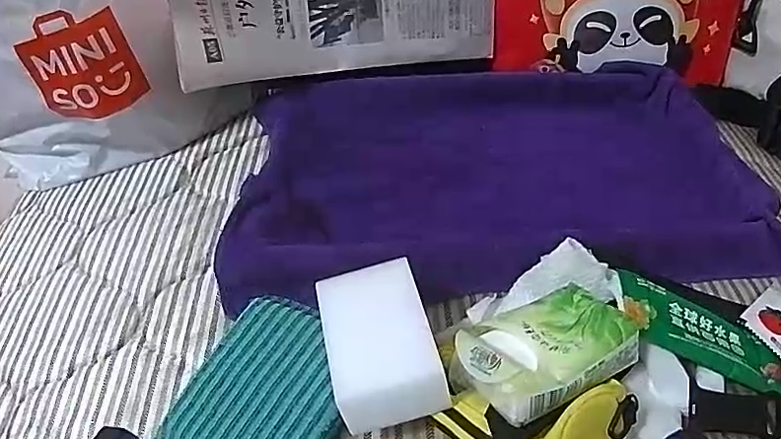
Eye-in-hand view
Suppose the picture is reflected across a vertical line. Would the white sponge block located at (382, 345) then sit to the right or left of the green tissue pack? Right
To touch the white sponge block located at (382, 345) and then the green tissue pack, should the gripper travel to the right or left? Right
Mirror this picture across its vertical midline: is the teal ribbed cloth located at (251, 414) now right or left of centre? Right
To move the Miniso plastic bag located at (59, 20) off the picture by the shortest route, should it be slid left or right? Left
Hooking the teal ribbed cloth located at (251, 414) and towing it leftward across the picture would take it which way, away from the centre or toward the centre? Away from the centre
